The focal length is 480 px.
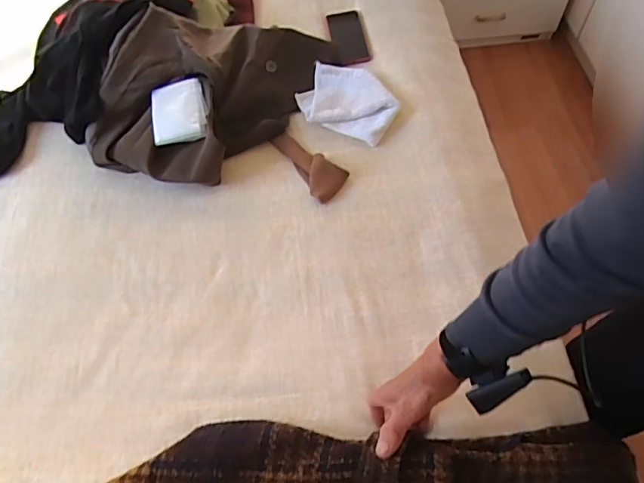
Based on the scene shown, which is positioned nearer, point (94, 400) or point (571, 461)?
point (571, 461)

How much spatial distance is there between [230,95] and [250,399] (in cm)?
53.8

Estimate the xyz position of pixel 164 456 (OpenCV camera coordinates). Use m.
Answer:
(-0.195, 0.266, 0.597)

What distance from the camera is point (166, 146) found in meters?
0.851

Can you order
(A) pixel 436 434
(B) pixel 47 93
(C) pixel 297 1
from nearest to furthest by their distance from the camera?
(A) pixel 436 434 < (B) pixel 47 93 < (C) pixel 297 1

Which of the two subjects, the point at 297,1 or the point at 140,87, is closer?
the point at 140,87

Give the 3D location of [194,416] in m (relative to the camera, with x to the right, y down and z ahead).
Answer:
(-0.176, 0.243, 0.669)

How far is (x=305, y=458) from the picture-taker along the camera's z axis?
1.931ft

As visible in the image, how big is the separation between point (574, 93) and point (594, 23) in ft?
0.745

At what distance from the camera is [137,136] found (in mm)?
850

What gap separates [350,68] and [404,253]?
0.426 metres

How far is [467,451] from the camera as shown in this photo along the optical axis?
58.6 cm

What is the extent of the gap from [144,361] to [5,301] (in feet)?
0.825

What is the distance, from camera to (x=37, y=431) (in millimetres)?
665

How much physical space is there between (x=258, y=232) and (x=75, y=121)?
39.3 cm

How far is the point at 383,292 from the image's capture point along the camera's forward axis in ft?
2.448

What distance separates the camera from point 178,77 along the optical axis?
881mm

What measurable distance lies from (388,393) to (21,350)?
0.544m

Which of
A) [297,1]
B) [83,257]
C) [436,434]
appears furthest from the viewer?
[297,1]

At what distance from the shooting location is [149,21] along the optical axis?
0.858 meters

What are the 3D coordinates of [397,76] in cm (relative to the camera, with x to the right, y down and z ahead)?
(15.2, -33.2, 97.0)

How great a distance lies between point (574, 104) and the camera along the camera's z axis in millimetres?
1673

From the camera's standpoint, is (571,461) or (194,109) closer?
(571,461)
